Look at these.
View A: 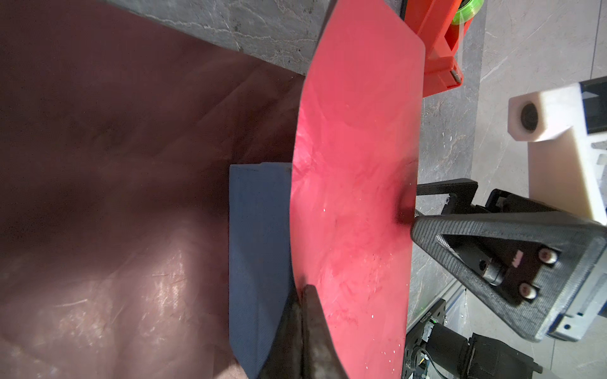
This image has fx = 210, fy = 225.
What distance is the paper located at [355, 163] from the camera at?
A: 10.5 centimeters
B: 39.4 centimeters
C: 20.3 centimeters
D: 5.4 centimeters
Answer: A
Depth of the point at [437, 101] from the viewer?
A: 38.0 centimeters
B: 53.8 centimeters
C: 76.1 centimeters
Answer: A
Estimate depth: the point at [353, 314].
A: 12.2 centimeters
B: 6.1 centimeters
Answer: A
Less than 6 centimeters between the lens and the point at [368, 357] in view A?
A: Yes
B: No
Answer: B
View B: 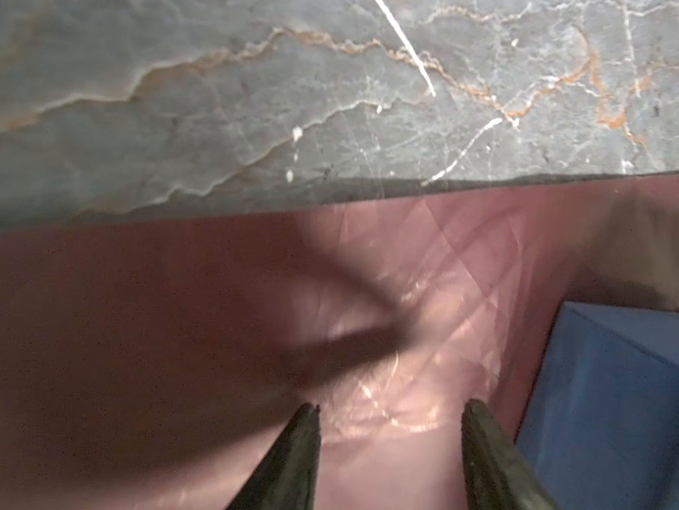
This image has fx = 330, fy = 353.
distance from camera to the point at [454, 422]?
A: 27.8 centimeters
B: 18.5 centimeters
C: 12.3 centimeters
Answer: C
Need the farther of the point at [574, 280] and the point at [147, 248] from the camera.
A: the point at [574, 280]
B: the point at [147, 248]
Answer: A
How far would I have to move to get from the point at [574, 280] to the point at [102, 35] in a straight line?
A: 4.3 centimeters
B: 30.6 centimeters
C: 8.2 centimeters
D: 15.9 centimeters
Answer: D
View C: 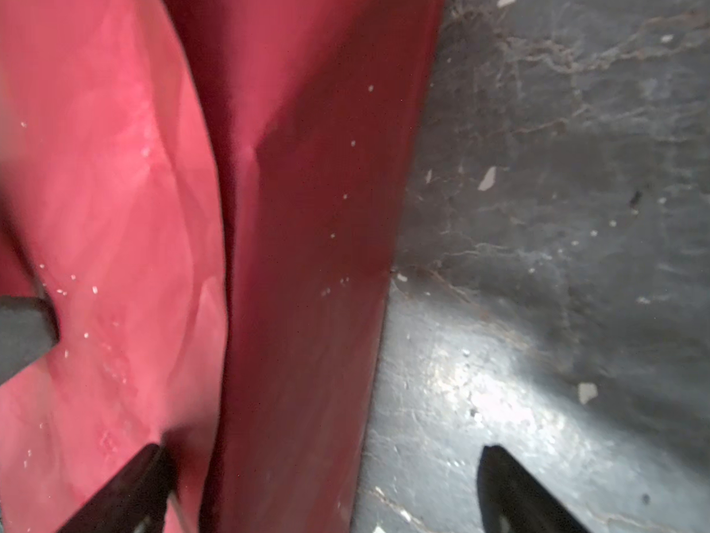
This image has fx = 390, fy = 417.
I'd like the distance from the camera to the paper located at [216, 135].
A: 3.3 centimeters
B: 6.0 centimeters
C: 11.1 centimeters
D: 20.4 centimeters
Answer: B
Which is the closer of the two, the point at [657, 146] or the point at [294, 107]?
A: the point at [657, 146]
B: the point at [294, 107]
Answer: B
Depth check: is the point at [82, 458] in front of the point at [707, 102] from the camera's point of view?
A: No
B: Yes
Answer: A
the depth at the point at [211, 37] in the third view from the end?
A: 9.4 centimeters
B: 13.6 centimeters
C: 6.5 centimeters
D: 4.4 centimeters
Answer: B
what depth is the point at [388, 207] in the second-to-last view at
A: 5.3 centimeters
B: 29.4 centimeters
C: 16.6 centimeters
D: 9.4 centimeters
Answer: D
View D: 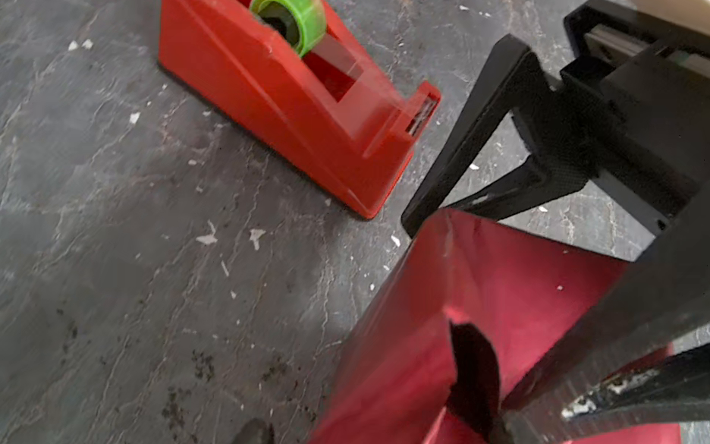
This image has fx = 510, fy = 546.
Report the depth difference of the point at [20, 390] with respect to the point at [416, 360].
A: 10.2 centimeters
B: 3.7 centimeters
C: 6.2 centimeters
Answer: A
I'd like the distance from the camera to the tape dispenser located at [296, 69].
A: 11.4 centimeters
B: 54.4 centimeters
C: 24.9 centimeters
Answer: C
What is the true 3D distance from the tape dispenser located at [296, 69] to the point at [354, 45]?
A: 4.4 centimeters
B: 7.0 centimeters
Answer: A
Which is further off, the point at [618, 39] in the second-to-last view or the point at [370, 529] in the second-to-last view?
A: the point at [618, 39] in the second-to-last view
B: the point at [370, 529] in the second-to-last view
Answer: B
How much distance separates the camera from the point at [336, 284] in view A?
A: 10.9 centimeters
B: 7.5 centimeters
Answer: A
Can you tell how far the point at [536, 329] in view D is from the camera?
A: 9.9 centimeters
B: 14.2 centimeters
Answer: B
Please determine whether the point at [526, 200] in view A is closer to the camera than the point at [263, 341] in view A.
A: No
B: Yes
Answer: A
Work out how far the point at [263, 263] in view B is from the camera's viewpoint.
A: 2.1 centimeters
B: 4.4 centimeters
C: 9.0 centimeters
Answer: C
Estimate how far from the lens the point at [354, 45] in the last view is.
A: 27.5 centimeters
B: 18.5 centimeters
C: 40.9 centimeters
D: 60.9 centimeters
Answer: A
